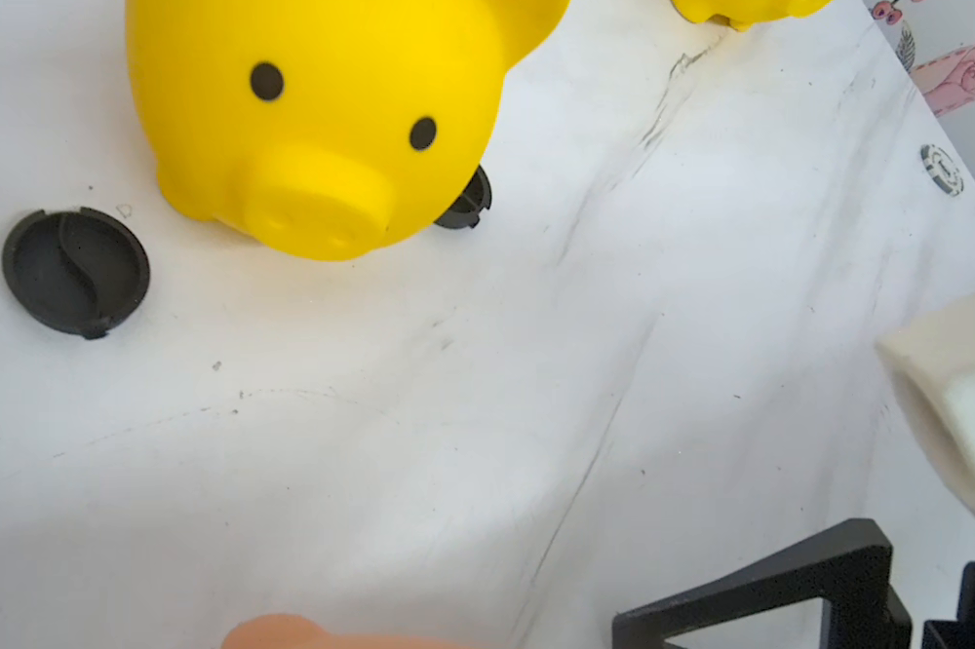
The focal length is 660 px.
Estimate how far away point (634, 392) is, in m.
0.26
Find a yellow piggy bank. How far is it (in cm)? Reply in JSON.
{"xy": [336, 3], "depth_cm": 13.3}
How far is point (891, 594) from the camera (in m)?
0.17
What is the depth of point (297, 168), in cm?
14.7
